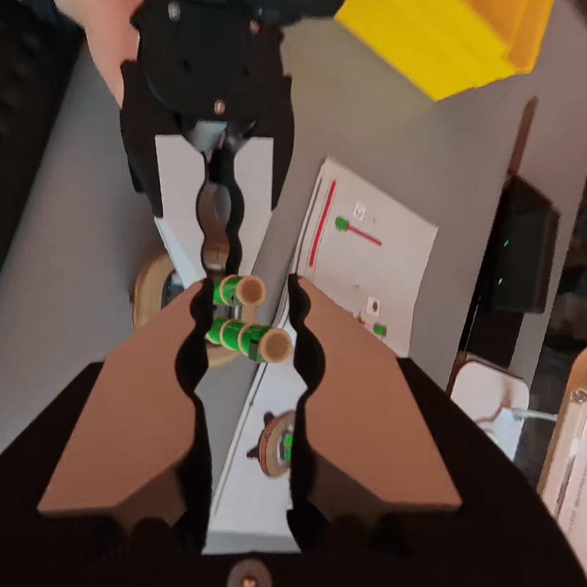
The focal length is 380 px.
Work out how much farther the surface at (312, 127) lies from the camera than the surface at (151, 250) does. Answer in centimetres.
8.1 centimetres

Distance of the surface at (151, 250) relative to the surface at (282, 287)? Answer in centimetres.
13.0 centimetres

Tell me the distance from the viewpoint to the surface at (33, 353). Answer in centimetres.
27.1 centimetres

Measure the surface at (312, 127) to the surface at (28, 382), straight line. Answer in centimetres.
34.3 centimetres

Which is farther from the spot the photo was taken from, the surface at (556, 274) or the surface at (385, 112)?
The surface at (556, 274)

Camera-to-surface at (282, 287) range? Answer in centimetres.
38.2 centimetres

